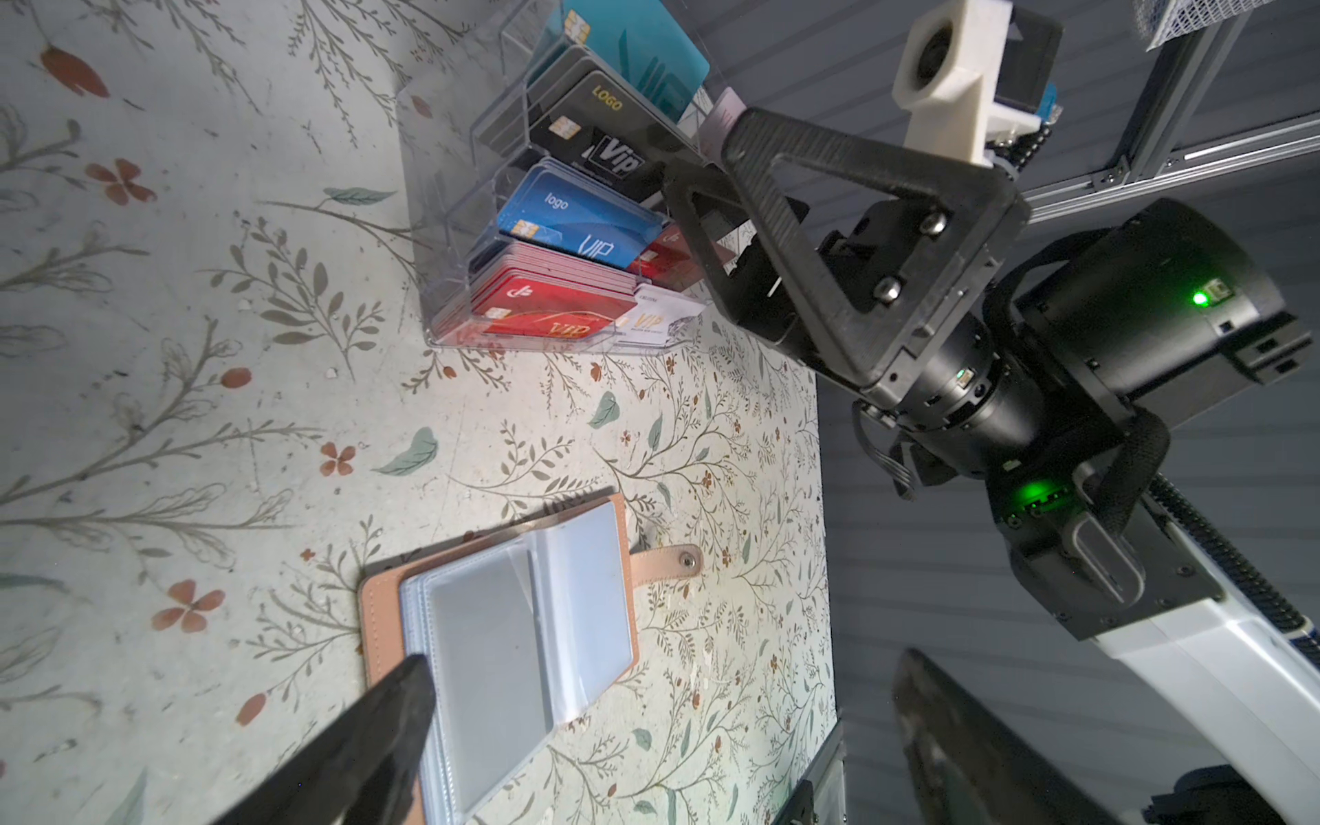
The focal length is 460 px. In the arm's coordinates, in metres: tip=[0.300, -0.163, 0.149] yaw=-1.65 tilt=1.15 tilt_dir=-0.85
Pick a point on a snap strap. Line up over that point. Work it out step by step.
Snap strap: at (667, 564)
Spot straight below the gripper: (331, 621)
Gap right in the image ≈ 0.192 m
Gap up in the image ≈ 0.010 m
Image right, in the arm's axes = (cos(yaw), sin(yaw)) = (cos(-1.65), sin(-1.65)) = (-0.079, -0.997)
Image up, in the arm's axes = (-sin(yaw), cos(yaw)) = (0.997, -0.079)
Move = gap right × image right + gap up × image up = 0.192 × (-0.079, -0.997) + 0.010 × (0.997, -0.079) = (-0.005, -0.192) m
Goal = tip + move = (0.300, -0.163) + (-0.005, -0.192) = (0.295, -0.355) m
Distance to move = √((-0.005)² + (-0.192)²) = 0.192 m
Lined up before moving (within 0.02 m)? 0.192 ≥ 0.02, so no
